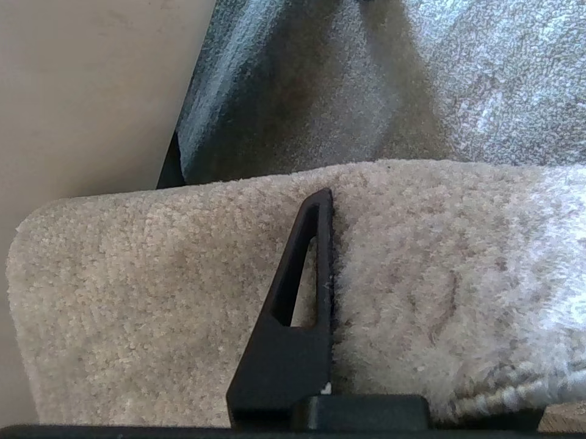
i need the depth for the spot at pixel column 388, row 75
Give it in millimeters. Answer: about 341 millimeters
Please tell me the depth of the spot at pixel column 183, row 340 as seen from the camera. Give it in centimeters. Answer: about 14.5 centimeters
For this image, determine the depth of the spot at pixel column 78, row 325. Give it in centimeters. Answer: about 16.6 centimeters
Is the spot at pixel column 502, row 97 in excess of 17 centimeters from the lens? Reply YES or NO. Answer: YES
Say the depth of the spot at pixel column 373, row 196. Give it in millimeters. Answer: about 124 millimeters
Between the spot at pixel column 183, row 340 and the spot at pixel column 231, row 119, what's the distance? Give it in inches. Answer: about 19.2 inches
